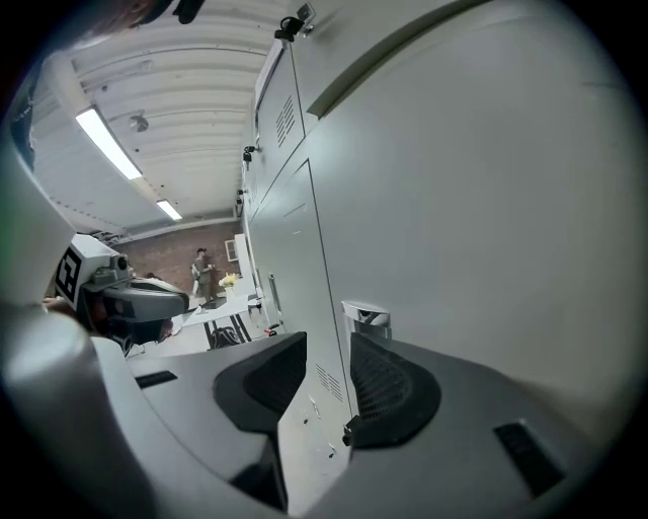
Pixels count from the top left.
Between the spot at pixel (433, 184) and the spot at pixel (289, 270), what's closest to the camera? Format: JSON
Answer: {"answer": "spot at pixel (433, 184)"}
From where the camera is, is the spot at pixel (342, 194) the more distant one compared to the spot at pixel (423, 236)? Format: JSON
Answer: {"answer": true}
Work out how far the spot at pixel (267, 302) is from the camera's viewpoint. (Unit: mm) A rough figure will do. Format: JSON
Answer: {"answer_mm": 556}
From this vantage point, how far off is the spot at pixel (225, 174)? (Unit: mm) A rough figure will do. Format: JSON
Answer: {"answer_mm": 2533}
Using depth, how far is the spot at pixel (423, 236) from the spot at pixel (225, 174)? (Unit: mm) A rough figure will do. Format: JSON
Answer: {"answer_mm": 3630}
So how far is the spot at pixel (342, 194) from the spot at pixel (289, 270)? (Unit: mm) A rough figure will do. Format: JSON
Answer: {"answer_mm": 179}
